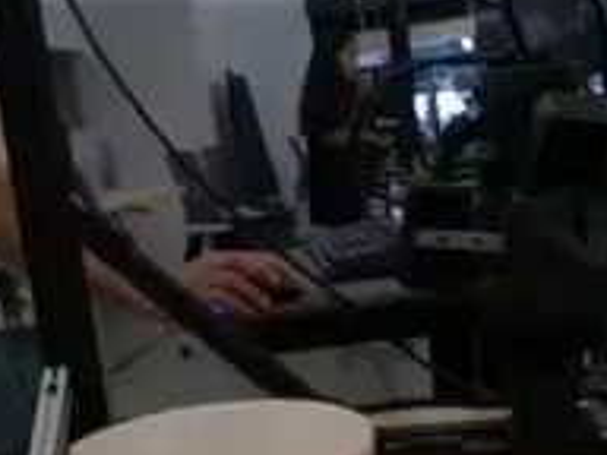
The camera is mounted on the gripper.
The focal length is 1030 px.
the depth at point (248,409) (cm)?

Approximately 64.7 centimetres.

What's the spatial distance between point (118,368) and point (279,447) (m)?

Around 0.240 metres.

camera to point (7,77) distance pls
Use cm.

75.3 centimetres.

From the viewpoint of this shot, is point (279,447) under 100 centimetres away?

yep

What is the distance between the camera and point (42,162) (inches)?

It's roughly 29.7 inches from the lens.

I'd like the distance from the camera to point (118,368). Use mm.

The depth is 815 millimetres.

